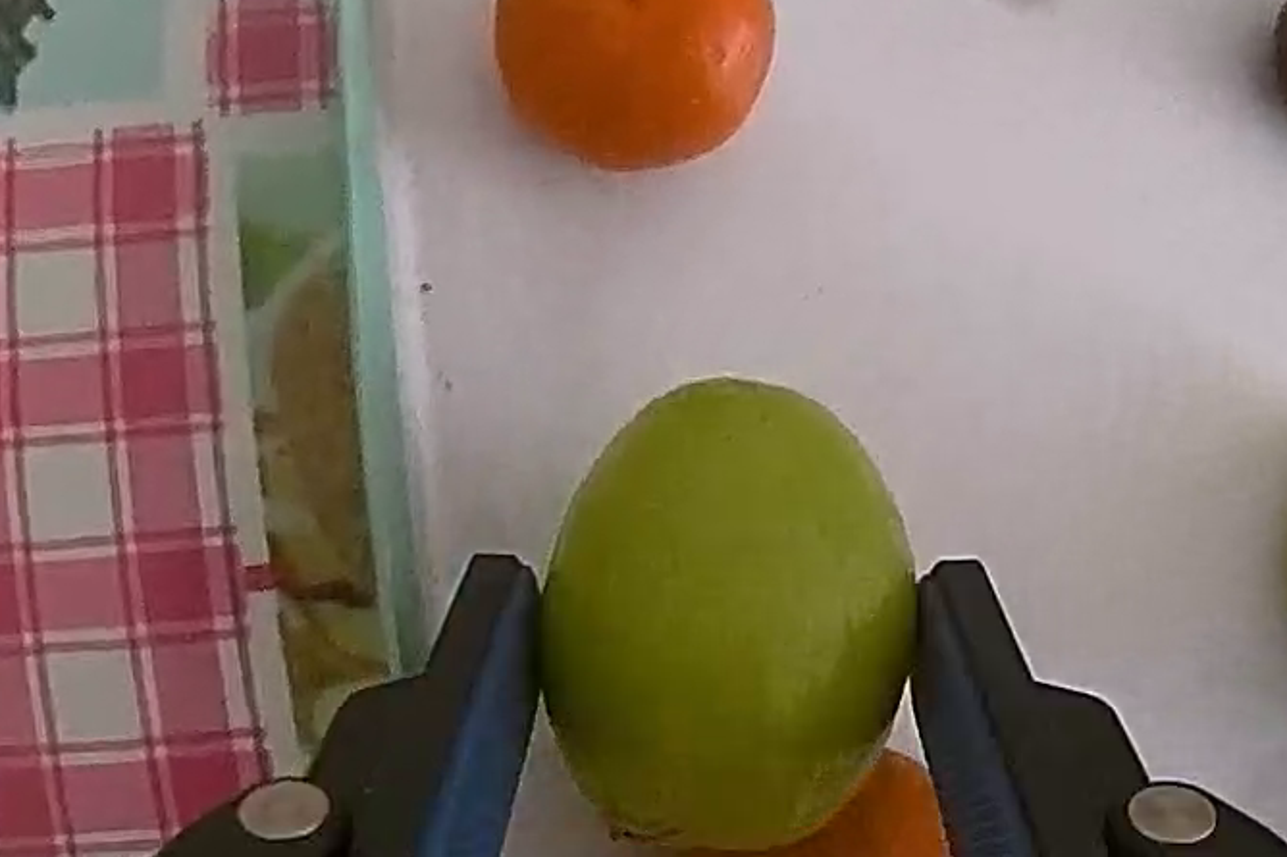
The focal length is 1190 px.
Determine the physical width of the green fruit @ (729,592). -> Somewhere near 3.5 cm.
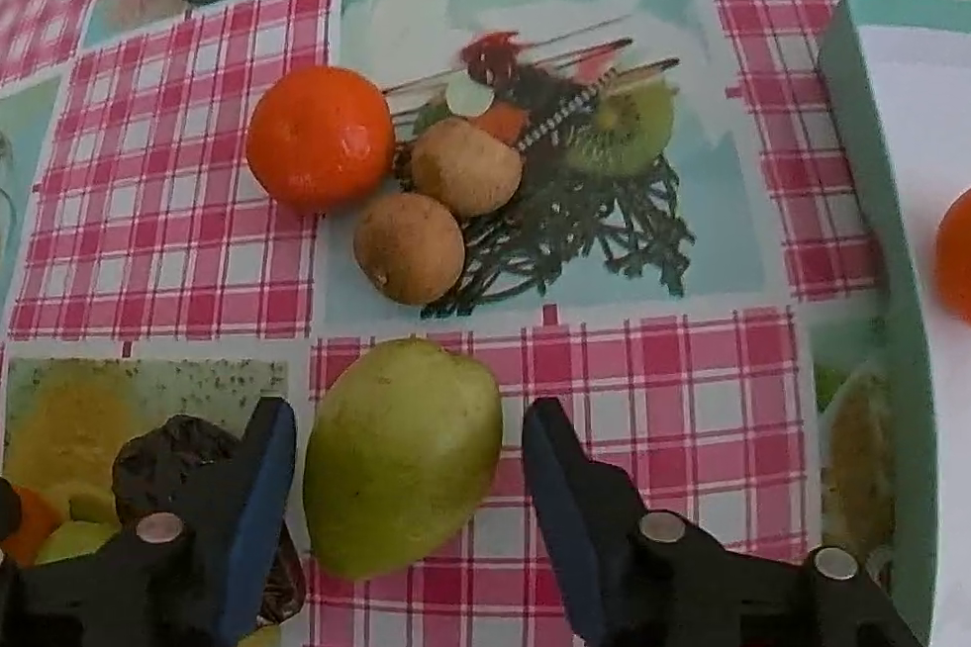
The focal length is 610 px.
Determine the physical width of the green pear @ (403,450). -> Somewhere near 3.5 cm.
